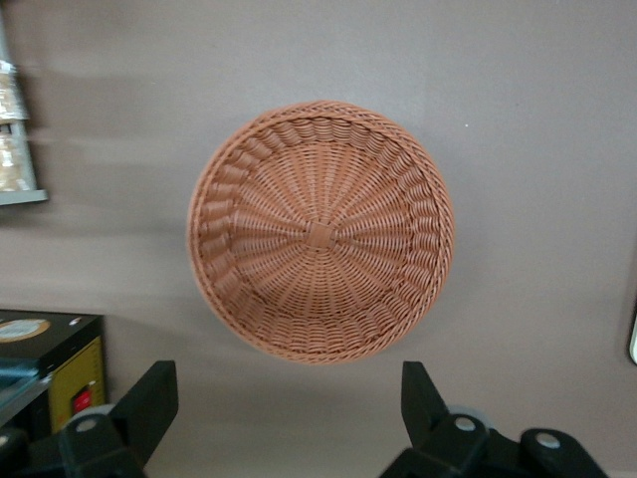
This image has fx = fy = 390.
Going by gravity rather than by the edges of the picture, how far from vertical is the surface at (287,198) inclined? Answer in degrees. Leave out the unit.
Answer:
86
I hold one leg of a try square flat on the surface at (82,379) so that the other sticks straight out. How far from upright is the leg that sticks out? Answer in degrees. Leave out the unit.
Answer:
89
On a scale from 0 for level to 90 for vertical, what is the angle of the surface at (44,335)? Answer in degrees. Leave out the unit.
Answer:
90
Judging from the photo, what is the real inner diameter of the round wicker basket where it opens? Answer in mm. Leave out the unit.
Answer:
272
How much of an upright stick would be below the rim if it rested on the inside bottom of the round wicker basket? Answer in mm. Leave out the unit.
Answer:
43
